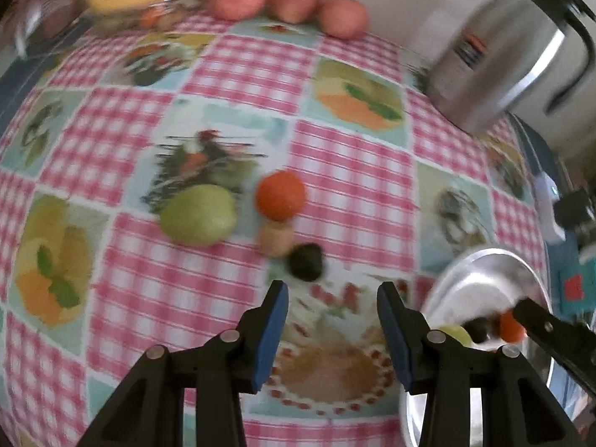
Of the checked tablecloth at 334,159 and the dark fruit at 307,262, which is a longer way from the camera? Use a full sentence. Measured from the camera, the farther of the checked tablecloth at 334,159 and the dark fruit at 307,262 is the checked tablecloth.
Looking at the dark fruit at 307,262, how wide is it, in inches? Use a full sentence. The dark fruit at 307,262 has a width of 1.0 inches.
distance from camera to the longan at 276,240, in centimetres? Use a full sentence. The distance between the lens and the longan at 276,240 is 16.2 centimetres.
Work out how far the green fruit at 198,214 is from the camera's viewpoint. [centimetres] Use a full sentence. The camera is separated from the green fruit at 198,214 by 13.8 centimetres.
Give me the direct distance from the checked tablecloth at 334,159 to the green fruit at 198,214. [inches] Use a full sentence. The segment joining the checked tablecloth at 334,159 and the green fruit at 198,214 has a length of 5.0 inches.
